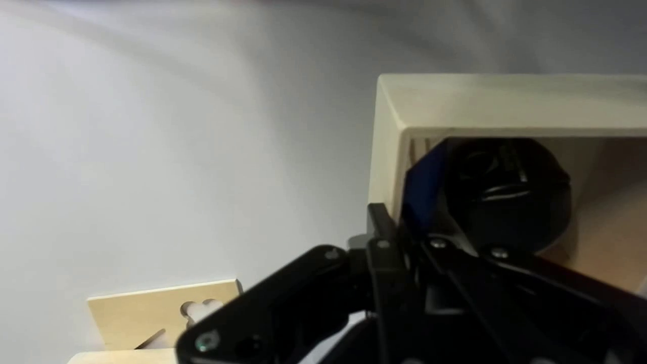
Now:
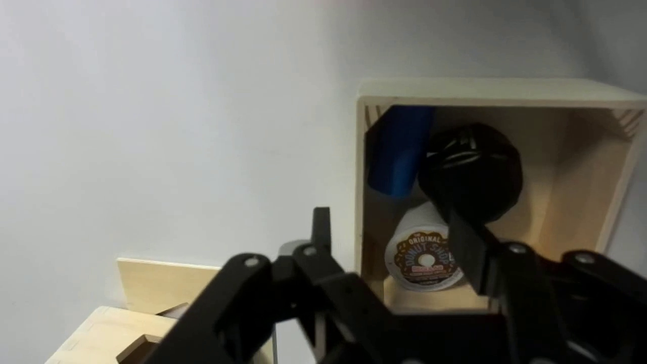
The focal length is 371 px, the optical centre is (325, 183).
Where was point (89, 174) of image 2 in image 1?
[48, 218]
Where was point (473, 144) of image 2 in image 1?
moved
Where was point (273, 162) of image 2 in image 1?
[218, 171]
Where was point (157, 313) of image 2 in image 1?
[136, 347]
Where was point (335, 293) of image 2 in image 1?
on the gripper
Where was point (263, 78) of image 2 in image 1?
[194, 96]
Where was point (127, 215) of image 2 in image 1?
[91, 251]
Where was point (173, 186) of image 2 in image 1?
[130, 213]
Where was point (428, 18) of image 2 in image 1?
[322, 20]
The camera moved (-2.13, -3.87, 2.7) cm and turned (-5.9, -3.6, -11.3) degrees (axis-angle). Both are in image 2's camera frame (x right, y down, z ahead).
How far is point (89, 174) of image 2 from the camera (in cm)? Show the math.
In image 1: (48, 218)
Lens distortion: small
With the camera's turn undone = (48, 218) rotated by (5.9, 3.6, 11.3) degrees = (84, 129)
Disparity in y = 129 - 174 = -45 px
Pixels from centre = 129 - 183 = -54 px
Depth = (focal length * move down - pixels from centre * move ahead) / disparity = (371 * (-3.87) - (-54) * 2.7) / (-45) = (-1435.77 - (-145.8)) / (-45) = -1289.97 / (-45) = 28.7 cm
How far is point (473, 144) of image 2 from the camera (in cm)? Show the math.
In image 1: it moved, so can't triangulate
Estimated depth ~ 20.0 cm
